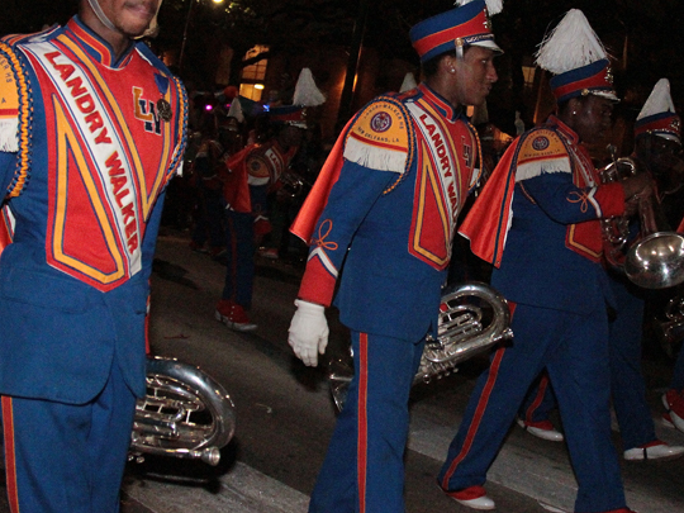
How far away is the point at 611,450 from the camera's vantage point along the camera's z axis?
186 inches

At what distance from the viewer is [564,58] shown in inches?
209

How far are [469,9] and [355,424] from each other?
1.87 meters

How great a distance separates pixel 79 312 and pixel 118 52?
0.80 meters

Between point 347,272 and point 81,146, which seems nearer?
point 81,146

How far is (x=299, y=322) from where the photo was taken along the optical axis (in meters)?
3.61

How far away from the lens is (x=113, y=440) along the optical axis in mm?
2616

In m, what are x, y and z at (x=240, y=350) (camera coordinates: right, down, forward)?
(-0.92, 0.85, 8.19)

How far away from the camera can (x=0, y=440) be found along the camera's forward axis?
2560 millimetres

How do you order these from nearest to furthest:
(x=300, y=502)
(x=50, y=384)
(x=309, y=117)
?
(x=50, y=384) < (x=300, y=502) < (x=309, y=117)

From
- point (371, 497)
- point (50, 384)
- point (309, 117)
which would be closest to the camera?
point (50, 384)

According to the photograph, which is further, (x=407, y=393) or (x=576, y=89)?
(x=576, y=89)

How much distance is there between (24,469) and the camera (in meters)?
2.44

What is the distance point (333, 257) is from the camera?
3.62 meters

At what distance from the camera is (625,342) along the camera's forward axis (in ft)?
20.8

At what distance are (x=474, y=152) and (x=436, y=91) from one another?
33cm

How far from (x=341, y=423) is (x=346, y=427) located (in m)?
0.05

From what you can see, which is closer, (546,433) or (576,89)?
(576,89)

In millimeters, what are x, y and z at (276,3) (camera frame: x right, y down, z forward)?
(-2286, -8905, 31212)

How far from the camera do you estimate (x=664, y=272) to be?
547 cm

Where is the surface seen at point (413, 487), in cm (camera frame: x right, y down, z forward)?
(41, 132, 514)

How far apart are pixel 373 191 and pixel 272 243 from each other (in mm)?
14277

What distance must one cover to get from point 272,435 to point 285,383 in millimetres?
1395
